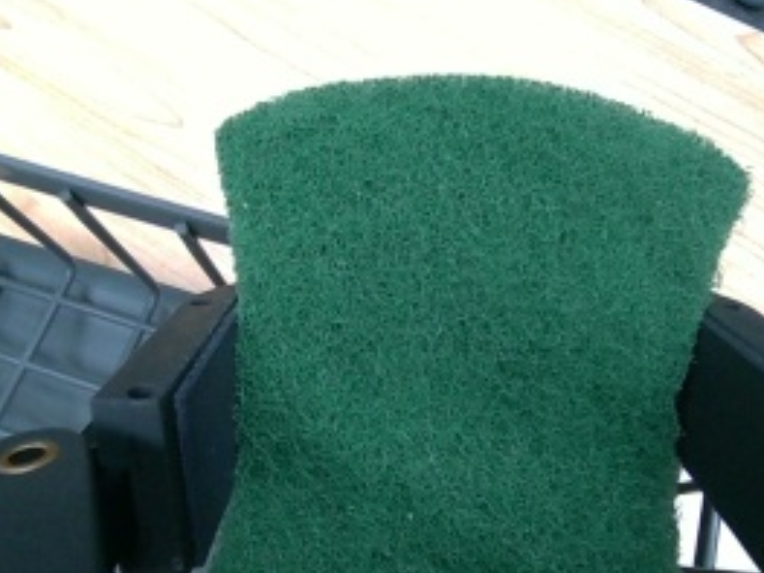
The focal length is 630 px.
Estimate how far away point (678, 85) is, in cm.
26.2
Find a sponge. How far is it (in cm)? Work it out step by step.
Location: (480, 222)
Opposite edges: (239, 356), (676, 391)
Span in pixels = √((676 - 239)² + (391 - 356)²) = 438 px
Real span ≈ 5.8 cm
Distance from the camera = focal length · real span / span in pixels = 630 · 5.8 / 438 = 8.3 cm
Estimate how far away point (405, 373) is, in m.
0.079
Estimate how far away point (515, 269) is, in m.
0.079
